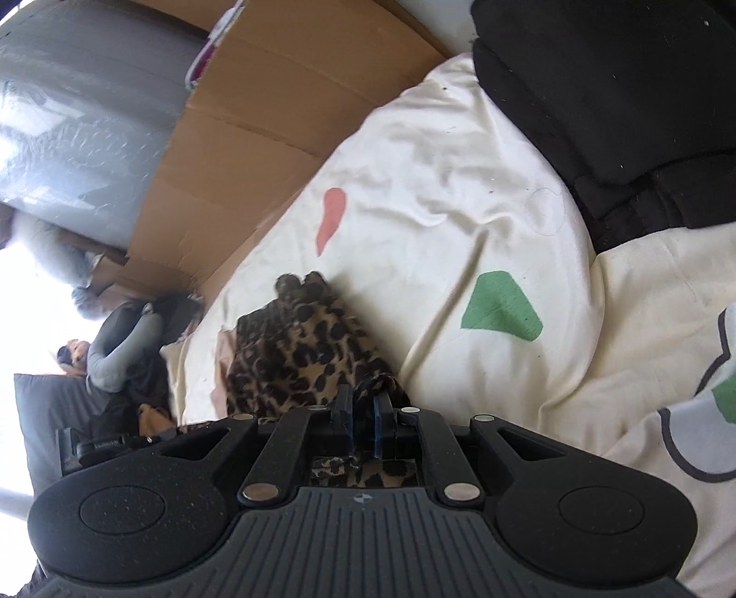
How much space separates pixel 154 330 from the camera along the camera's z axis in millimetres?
758

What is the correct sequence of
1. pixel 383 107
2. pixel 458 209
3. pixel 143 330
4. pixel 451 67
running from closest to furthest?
pixel 458 209, pixel 451 67, pixel 383 107, pixel 143 330

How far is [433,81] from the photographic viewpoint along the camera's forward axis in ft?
0.946

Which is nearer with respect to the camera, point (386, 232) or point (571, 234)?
point (571, 234)

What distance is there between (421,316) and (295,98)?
1.035 feet

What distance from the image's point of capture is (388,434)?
0.091m

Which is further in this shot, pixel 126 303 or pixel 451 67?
pixel 126 303

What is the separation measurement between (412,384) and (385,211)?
0.524 ft

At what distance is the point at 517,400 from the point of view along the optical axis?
16.8cm

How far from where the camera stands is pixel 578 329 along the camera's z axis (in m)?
0.151

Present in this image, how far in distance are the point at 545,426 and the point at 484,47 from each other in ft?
0.991

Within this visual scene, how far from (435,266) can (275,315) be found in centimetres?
16.9

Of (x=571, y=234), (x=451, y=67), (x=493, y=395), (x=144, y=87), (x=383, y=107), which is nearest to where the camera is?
(x=571, y=234)

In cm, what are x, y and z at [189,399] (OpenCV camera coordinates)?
(-35.1, 17.8, 60.3)

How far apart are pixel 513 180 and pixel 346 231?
186 mm

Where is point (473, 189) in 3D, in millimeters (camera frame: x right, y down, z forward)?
(80, -88, 228)

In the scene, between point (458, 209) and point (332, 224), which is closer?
point (458, 209)

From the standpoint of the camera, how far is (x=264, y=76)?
1.029 ft

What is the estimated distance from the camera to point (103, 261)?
68.7cm

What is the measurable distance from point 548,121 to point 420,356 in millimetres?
185

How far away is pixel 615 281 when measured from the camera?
0.141 m

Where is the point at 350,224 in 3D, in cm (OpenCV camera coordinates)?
(-1.3, -8.8, 34.1)

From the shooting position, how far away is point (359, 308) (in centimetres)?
29.8
